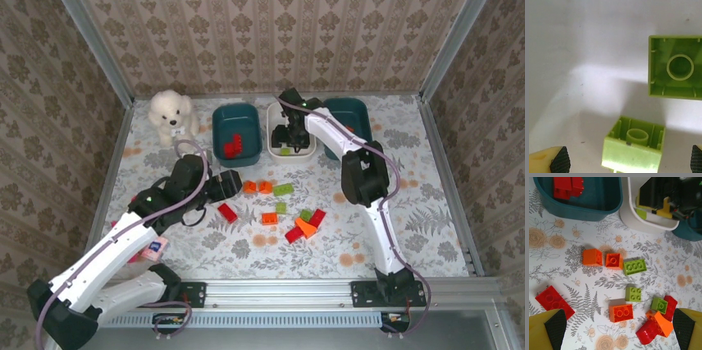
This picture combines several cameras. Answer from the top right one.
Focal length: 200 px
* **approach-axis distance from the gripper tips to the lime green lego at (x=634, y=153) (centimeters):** 0.8
